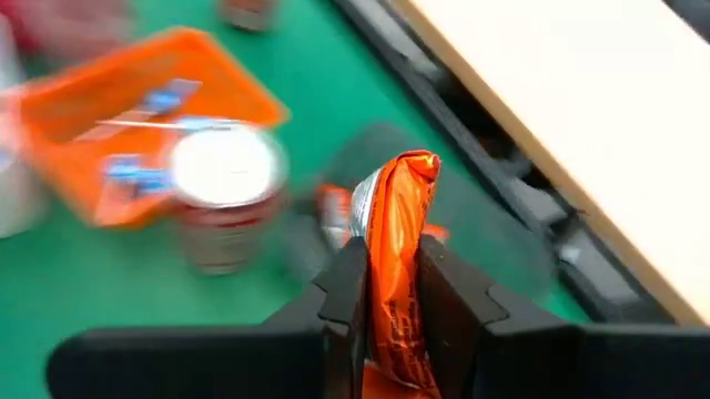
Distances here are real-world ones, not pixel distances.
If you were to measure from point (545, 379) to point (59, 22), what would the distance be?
1.071ft

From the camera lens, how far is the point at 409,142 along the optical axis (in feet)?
1.00

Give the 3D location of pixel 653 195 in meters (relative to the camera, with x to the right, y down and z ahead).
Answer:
(0.414, -0.006, 0.487)

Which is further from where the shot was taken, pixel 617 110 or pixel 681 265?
pixel 617 110

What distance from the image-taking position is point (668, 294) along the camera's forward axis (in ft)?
1.38

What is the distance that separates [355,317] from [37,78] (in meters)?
0.38

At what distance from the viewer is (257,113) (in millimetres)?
311

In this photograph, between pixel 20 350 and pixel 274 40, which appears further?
pixel 274 40

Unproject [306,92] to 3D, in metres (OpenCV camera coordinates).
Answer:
(-0.048, -0.118, 0.396)

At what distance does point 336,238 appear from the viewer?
1.028 ft

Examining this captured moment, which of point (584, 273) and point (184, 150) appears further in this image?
point (584, 273)

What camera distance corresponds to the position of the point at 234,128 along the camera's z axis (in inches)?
8.05

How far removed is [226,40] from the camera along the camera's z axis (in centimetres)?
39.3

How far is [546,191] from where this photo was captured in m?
0.45

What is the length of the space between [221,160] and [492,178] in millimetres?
317

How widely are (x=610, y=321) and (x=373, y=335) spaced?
1.312 ft

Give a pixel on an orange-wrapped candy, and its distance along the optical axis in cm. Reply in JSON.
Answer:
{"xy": [395, 222], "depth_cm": 9.5}

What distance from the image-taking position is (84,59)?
10.69 inches
